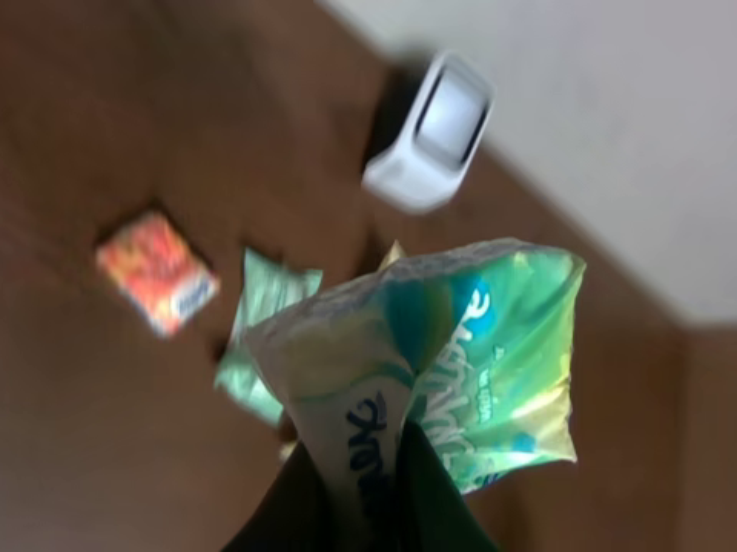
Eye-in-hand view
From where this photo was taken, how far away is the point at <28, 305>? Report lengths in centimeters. ~31.0 cm
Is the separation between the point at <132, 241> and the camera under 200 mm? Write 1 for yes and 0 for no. 0
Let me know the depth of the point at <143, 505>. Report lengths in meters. ~0.343 m
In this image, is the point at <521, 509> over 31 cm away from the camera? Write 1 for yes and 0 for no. 1
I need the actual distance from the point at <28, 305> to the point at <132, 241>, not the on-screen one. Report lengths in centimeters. ~7.5 cm
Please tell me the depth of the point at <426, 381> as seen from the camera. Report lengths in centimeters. ~8.9 cm
